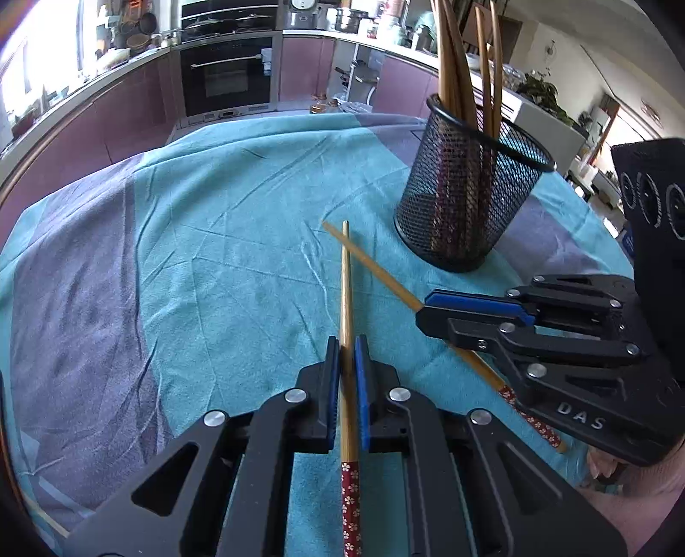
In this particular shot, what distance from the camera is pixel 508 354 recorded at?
0.09 m

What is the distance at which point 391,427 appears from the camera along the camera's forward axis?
7.0 centimetres

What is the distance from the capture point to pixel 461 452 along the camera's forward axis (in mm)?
61

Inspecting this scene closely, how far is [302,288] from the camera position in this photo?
0.15 metres

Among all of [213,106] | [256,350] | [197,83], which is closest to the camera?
[256,350]

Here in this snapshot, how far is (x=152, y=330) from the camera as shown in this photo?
0.384ft

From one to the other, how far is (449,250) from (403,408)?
0.12 m

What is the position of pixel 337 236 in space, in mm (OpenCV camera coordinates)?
(-5, -27, 175)

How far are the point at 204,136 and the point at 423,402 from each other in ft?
0.95

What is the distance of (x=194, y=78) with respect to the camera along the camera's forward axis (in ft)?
4.57

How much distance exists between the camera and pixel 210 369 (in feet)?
0.37

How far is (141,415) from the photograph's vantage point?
3.50 inches

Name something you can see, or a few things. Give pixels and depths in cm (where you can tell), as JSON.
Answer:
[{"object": "bamboo chopstick", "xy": [345, 291], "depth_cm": 14.5}, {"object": "black mesh cup", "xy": [467, 206]}, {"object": "oven", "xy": [227, 77], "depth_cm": 153.8}]

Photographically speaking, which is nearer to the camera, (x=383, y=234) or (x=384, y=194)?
(x=383, y=234)

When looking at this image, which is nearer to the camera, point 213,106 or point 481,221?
point 481,221

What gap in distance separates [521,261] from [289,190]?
20.5 centimetres

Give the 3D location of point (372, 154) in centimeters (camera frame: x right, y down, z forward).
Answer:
(2.9, -12.6, 24.9)

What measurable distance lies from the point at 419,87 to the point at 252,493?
120.2 cm
